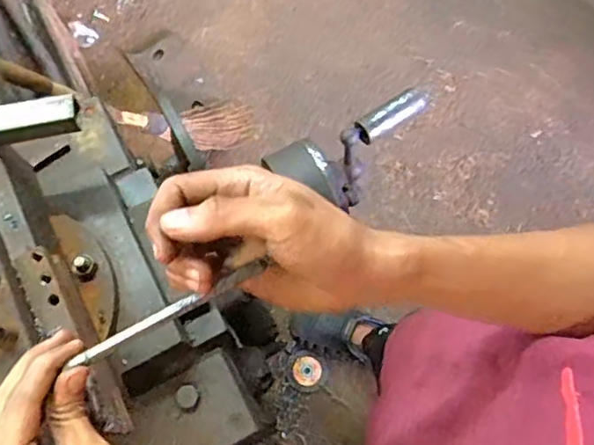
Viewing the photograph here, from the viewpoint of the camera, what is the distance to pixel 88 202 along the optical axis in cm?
59.5

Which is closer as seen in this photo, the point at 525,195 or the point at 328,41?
the point at 525,195

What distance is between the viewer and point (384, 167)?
157.5cm

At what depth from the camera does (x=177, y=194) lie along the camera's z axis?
31.3 cm

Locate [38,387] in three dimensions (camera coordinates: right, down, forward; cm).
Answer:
(-13.6, 8.7, 31.0)

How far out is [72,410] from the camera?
1.060 ft

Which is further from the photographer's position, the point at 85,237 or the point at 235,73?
the point at 235,73

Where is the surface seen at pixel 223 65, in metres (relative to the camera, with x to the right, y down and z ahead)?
(-0.205, -0.441, 1.655)

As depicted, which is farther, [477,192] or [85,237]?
[477,192]

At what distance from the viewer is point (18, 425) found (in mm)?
298

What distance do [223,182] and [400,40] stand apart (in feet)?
5.174

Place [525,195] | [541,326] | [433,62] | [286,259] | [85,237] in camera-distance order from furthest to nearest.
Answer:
[433,62] > [525,195] > [85,237] > [541,326] > [286,259]

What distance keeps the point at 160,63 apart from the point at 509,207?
106.9cm

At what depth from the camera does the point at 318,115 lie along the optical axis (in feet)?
5.709

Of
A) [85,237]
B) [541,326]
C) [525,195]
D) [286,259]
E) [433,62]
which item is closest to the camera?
[286,259]

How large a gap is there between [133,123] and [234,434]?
2.869 feet

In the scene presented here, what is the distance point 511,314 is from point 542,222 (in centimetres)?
129.3

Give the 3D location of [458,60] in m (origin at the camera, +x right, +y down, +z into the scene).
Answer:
(0.467, -0.471, 1.709)

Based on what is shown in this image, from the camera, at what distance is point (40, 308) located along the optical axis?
1.350 feet

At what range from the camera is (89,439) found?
311mm

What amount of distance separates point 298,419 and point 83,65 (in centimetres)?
115.9

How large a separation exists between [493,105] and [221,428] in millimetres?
1349

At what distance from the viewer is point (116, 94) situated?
1.739 meters
